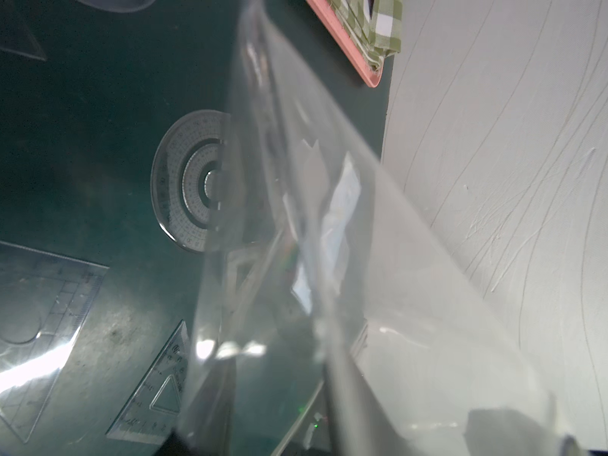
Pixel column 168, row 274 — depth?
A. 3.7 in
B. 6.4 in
B.
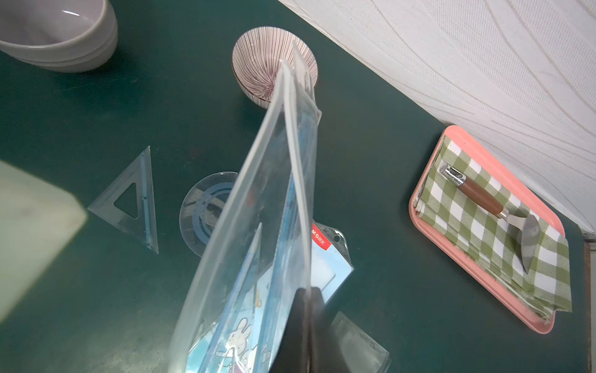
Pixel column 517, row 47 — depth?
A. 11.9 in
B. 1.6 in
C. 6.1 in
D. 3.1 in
A.
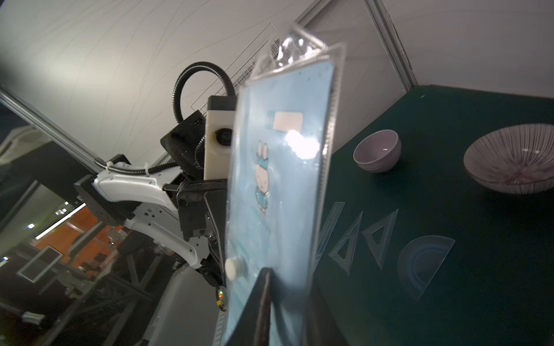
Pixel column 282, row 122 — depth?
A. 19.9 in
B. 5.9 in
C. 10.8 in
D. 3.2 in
D.
